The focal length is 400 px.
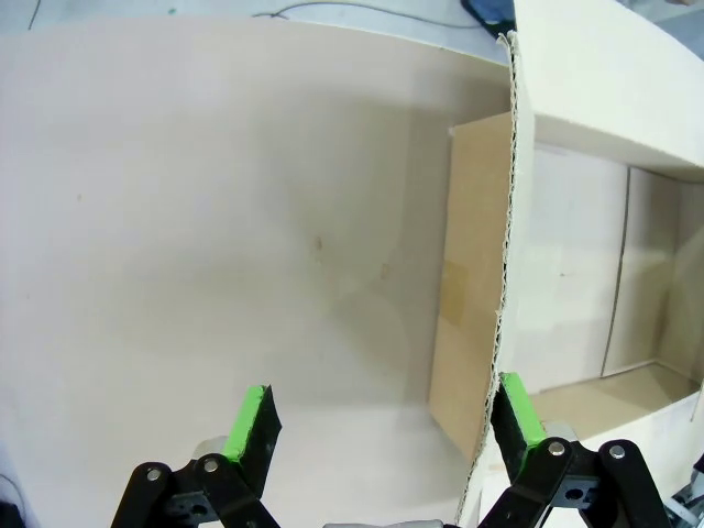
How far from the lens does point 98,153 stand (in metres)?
0.251

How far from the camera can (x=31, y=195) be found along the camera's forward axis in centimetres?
24.2

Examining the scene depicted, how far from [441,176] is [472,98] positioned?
7.5 centimetres

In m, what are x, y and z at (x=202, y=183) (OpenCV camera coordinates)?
(-0.109, -0.064, 0.274)

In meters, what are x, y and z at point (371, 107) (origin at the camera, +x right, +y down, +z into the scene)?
(0.015, -0.125, 0.291)

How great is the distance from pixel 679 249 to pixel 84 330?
657 millimetres

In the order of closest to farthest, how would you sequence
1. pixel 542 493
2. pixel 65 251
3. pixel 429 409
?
pixel 542 493 → pixel 65 251 → pixel 429 409

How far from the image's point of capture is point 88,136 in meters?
0.247

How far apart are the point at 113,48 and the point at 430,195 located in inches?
11.13

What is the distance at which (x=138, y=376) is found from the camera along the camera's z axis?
288 millimetres

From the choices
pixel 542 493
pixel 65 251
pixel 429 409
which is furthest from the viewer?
pixel 429 409

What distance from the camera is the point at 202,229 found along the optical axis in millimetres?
280

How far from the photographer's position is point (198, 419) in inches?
12.05

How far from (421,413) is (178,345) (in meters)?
0.222

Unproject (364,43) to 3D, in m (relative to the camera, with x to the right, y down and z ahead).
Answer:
(0.010, -0.178, 0.280)

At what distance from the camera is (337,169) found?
0.294 m

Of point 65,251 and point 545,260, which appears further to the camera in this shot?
point 545,260

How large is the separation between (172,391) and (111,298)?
90 millimetres

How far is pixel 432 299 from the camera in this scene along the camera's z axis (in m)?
0.331

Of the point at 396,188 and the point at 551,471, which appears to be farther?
the point at 396,188

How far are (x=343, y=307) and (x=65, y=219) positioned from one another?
0.773 feet

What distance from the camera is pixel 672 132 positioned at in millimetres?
253
